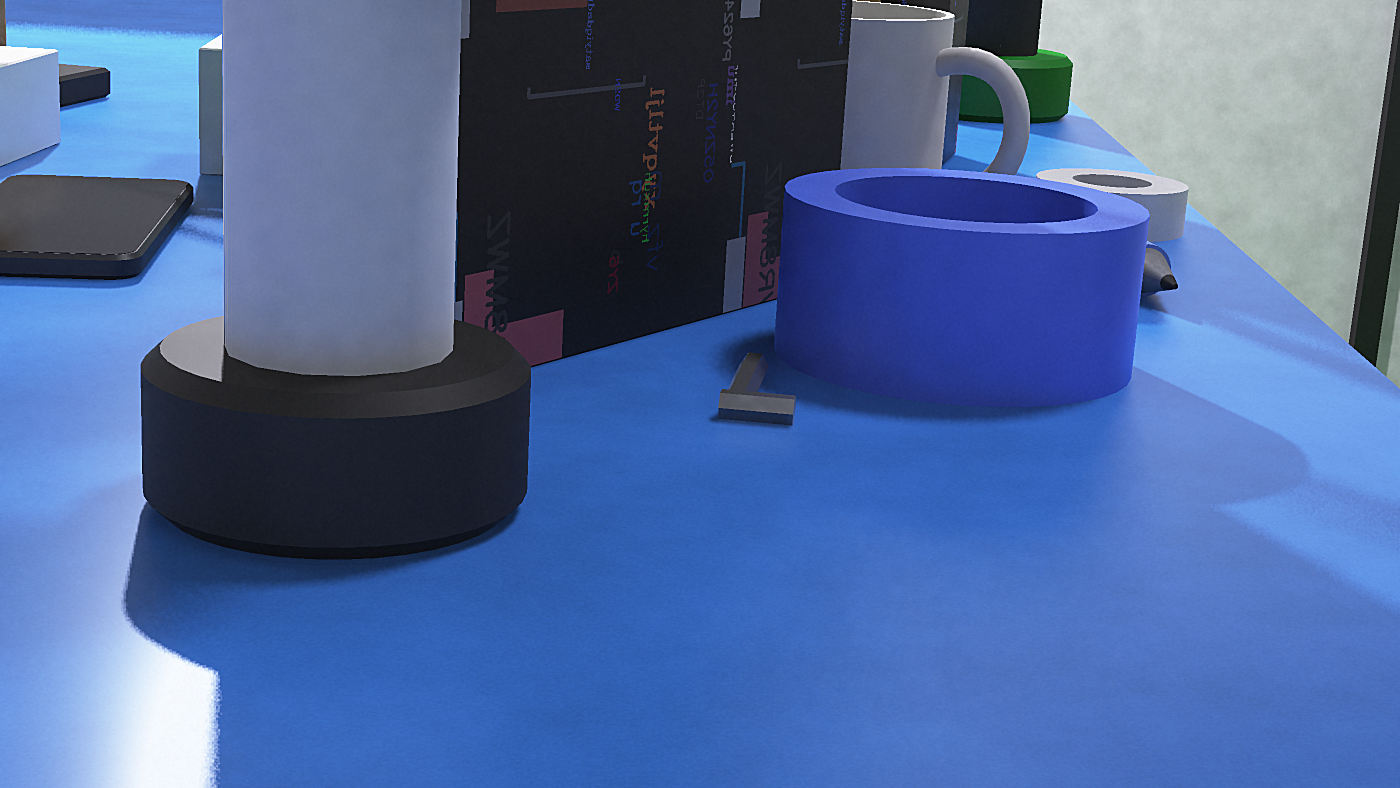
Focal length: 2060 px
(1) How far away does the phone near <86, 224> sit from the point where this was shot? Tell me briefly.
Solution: The range from the camera to the phone near <86, 224> is 27.1 inches.
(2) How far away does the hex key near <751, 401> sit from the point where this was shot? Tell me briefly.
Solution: The range from the camera to the hex key near <751, 401> is 20.8 inches.
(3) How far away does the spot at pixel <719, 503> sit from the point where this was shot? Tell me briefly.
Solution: The range from the camera to the spot at pixel <719, 503> is 18.3 inches.
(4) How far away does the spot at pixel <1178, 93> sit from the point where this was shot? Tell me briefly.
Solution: The range from the camera to the spot at pixel <1178, 93> is 150.7 inches.
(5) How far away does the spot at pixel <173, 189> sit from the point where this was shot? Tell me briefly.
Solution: The range from the camera to the spot at pixel <173, 189> is 29.9 inches.
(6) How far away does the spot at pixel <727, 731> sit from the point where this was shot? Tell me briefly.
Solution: The range from the camera to the spot at pixel <727, 731> is 13.7 inches.
